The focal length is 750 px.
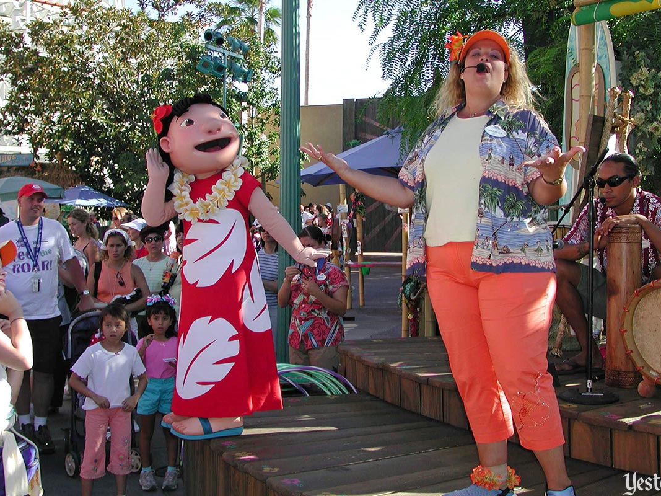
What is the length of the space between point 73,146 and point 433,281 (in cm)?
1574

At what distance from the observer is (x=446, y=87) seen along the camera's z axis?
2.95m

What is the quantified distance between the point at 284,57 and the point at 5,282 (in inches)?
99.7

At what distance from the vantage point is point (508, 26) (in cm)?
751

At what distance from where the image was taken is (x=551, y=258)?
8.44 ft

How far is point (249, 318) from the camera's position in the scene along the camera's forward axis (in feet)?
11.4

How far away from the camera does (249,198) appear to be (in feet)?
11.6

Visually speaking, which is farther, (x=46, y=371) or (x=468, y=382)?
(x=46, y=371)

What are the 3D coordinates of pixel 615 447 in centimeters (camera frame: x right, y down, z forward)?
(114, 80, 299)

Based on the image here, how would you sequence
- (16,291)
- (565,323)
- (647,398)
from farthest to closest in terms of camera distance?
(16,291), (565,323), (647,398)

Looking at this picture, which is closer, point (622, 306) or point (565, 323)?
point (622, 306)

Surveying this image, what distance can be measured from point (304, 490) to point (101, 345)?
2.35 m

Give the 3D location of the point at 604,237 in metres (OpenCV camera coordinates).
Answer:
(1.36, -0.05, 3.68)

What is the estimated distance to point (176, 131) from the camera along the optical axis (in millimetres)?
3555

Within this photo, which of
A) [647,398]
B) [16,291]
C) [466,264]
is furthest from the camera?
[16,291]

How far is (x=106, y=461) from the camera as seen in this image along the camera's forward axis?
191 inches

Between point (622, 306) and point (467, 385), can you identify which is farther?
point (622, 306)

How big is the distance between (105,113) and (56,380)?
11663 millimetres

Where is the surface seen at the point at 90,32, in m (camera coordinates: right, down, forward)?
(-5.29, -4.74, 16.46)

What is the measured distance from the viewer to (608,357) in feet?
11.9

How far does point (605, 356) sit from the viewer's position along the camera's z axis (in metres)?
3.84

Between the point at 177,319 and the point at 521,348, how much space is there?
3417mm

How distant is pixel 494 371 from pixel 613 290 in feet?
4.22
